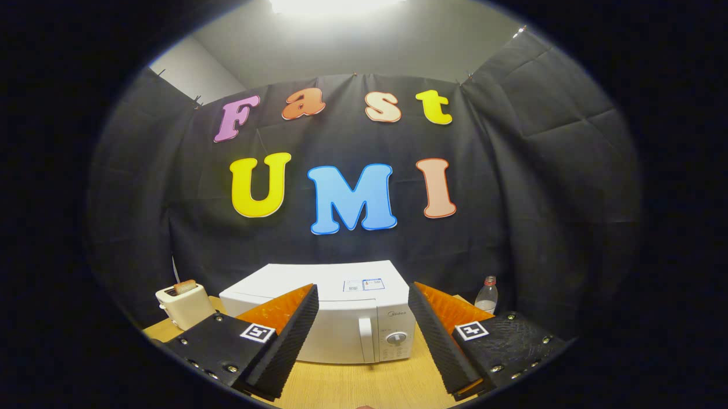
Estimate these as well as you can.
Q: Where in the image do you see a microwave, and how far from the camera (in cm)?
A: (337, 319), 26.1 cm
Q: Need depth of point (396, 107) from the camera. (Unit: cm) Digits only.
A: 85.0
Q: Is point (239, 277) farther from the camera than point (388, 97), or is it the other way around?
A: point (388, 97)
